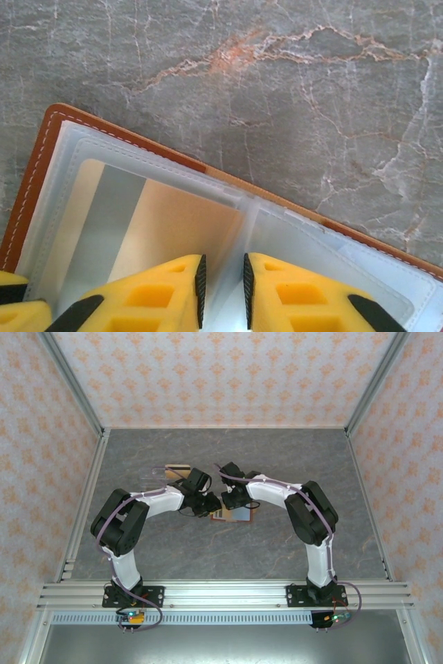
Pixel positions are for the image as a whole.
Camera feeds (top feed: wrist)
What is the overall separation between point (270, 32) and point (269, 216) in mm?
60

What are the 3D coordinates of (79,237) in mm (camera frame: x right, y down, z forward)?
(-50, 26, 93)

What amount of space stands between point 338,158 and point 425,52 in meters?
0.042

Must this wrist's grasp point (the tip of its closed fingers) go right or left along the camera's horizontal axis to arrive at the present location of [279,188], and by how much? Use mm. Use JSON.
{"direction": "right", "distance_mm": 19}

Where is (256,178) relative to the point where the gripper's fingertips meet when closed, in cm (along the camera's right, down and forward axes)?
(1.1, -3.0, 0.1)

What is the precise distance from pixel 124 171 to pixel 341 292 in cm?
7.3

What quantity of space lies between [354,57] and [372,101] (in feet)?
0.051

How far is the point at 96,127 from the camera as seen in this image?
92 millimetres

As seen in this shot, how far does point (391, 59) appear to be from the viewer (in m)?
0.085

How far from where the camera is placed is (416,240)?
0.092 m

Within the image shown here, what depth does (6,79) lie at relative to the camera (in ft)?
0.319

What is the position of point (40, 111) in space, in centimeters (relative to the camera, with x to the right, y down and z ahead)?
(-6.7, -1.9, 9.8)

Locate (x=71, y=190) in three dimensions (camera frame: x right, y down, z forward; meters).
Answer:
(-0.052, 0.009, 0.092)

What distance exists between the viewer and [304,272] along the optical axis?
7.5 cm

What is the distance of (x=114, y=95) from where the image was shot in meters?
0.095

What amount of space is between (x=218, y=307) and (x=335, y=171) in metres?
0.061

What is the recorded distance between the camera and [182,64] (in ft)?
0.298

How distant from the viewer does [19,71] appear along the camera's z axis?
0.316ft

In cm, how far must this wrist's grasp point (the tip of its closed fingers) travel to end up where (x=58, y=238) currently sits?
5.9

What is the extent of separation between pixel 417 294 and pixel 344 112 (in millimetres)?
64

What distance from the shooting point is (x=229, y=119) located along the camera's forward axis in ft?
0.302
